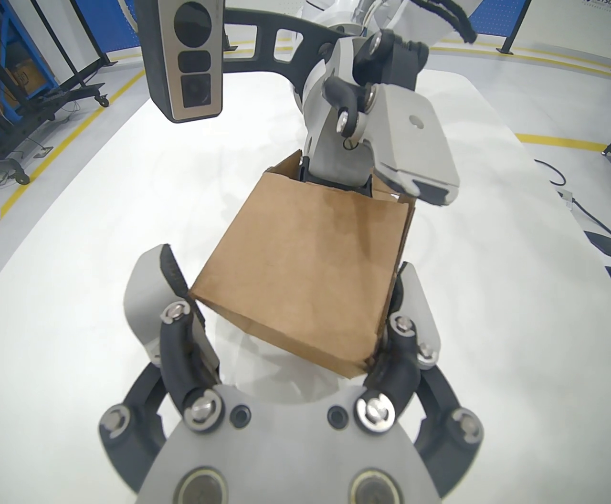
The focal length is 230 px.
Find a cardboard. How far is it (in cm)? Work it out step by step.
Location: (302, 270)
Edges: (233, 221), (391, 291)
Span in pixels = sqrt((391 - 233)^2 + (291 - 221)^2) = 173 px
True span ≈ 7.8 cm
Distance = focal length * true span / span in pixels = 230 * 7.8 / 173 = 10.4 cm
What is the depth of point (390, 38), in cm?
8.1
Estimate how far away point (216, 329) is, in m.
0.168
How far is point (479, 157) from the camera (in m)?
0.281
